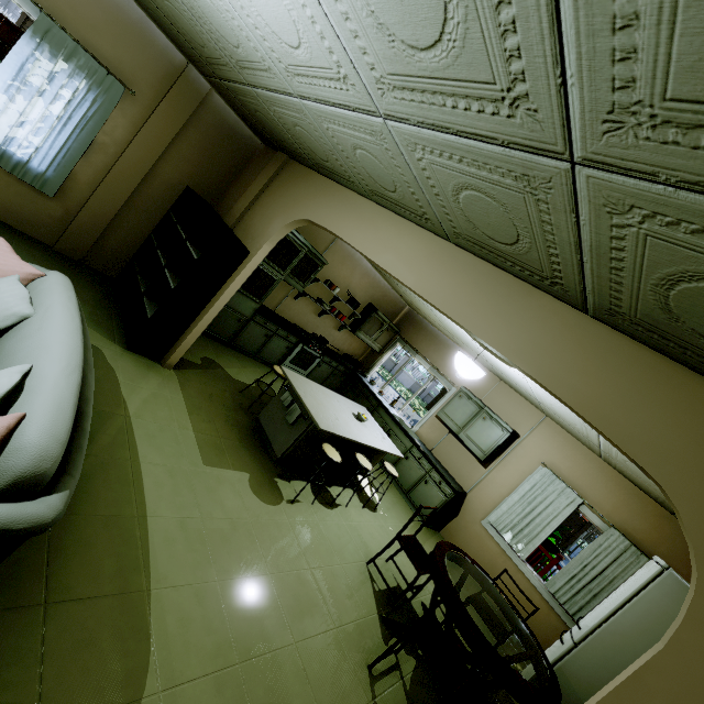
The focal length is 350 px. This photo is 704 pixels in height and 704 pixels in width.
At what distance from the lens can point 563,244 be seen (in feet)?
4.69

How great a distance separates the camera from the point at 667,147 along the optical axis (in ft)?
2.63

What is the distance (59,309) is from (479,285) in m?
2.50

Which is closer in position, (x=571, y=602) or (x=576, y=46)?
(x=576, y=46)

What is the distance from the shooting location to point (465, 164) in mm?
1483

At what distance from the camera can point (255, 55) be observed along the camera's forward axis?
228 centimetres

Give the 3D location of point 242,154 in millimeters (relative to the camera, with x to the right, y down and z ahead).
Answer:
(-1538, -2774, 4945)

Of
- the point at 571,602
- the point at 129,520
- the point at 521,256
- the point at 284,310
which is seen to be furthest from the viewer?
the point at 284,310

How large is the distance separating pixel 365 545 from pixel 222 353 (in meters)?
3.52

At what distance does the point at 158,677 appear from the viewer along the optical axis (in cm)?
179

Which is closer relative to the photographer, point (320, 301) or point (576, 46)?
point (576, 46)

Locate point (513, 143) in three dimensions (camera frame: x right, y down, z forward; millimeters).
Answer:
(534, -690, 1166)

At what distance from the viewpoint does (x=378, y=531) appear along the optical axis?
471 cm

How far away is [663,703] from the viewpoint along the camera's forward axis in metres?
1.20

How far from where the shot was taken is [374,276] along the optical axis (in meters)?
7.52

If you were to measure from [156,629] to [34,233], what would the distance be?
470cm

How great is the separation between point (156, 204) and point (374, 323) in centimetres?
497

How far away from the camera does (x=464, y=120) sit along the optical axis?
125 centimetres

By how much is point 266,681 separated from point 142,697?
762 mm

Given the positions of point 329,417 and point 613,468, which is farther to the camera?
point 613,468

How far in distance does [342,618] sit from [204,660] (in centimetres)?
137

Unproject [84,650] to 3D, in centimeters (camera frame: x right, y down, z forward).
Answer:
(-126, 141, 166)

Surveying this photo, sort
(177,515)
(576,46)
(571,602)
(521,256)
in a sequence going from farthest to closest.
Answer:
1. (571,602)
2. (177,515)
3. (521,256)
4. (576,46)
